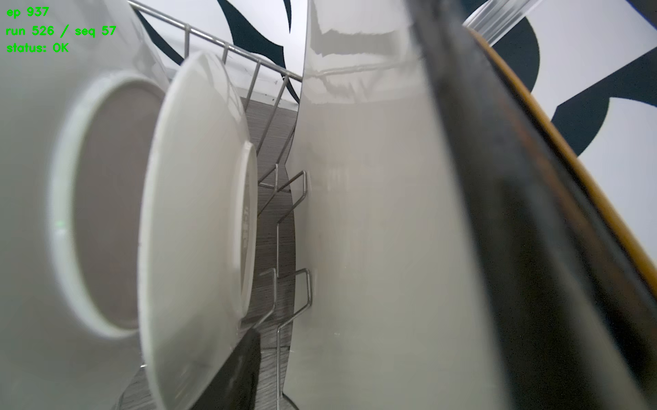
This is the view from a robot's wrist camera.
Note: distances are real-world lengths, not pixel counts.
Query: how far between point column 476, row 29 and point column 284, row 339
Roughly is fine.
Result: Straight line: 18 inches.
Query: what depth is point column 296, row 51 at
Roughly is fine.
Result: About 13 inches from the camera.
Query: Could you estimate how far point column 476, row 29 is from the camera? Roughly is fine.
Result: Around 13 inches.
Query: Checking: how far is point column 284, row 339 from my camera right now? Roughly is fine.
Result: Looks like 8 inches.
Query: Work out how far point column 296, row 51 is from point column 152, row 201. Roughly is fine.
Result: 13 inches or so.
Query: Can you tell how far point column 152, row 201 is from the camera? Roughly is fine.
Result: Its depth is about 2 inches.
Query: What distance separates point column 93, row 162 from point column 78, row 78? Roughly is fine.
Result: Straight line: 1 inch.
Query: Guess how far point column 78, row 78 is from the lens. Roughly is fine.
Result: I'd estimate 3 inches.
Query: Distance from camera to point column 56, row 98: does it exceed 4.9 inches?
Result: Nope.
